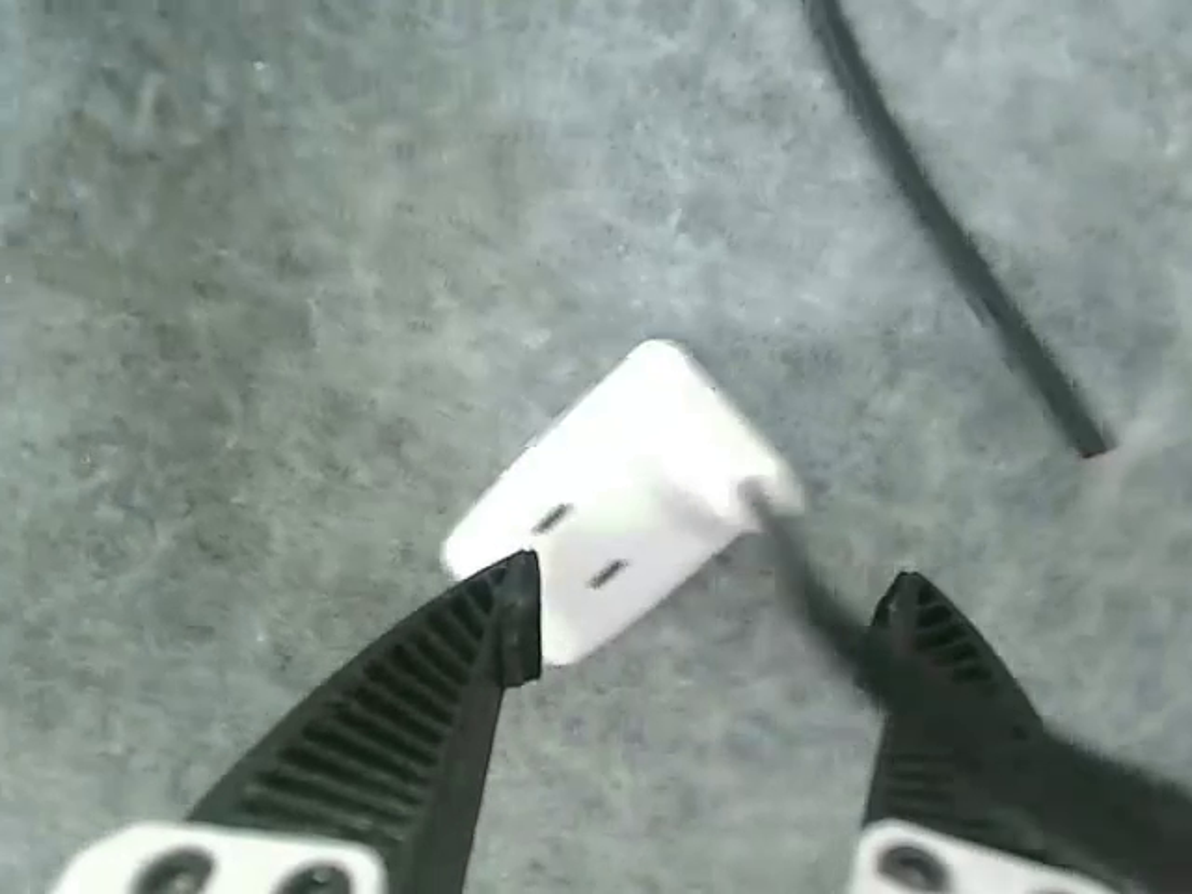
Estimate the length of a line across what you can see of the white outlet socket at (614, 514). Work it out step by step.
Real span ≈ 3.6 cm
Edges: (542, 433), (678, 586)
Span in pixels = √((678 − 542)² + (586 − 433)²) = 205 px
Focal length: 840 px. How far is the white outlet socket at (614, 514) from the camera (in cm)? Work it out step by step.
Distance = focal length × real span / span in pixels = 840 × 3.6 / 205 = 14.8 cm
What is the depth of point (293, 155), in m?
0.137
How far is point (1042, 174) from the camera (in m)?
0.134
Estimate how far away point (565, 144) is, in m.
0.136
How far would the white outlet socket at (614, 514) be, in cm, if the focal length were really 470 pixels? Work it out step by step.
Distance = focal length × real span / span in pixels = 470 × 3.6 / 205 = 8.3 cm
